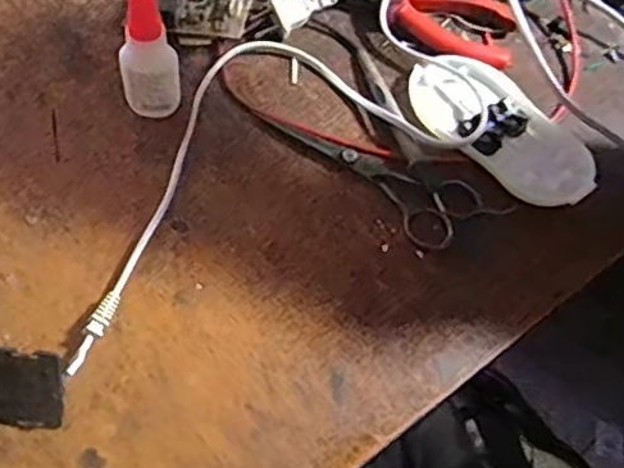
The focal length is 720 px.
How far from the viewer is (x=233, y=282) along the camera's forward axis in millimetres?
385

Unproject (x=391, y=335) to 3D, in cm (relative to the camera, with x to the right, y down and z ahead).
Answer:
(4.0, 5.2, 38.3)

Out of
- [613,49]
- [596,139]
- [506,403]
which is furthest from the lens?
[506,403]

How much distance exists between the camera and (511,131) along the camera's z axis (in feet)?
1.44

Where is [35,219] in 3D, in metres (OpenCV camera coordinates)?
(-0.153, -0.008, 0.388)

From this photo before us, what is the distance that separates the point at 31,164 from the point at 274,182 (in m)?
0.14

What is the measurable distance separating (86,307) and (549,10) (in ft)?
1.20

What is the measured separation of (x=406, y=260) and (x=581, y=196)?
0.10 m

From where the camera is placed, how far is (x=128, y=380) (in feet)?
1.16

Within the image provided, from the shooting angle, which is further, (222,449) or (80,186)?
(80,186)

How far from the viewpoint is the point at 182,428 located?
13.59 inches

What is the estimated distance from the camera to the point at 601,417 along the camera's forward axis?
1.22 metres

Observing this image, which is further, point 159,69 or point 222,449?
point 159,69

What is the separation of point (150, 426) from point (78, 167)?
155 millimetres

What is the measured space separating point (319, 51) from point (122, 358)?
0.24 metres

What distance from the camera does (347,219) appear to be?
409 mm

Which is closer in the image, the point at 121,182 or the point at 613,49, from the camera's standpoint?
the point at 121,182

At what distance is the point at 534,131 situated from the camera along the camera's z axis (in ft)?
1.44

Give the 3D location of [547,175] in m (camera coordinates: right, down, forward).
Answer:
(0.132, -0.034, 0.423)

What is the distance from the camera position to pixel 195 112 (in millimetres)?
428

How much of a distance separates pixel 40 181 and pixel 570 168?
301 millimetres

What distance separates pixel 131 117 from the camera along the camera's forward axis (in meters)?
0.42

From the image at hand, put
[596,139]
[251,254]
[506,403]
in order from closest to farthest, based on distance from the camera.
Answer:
[251,254] < [596,139] < [506,403]
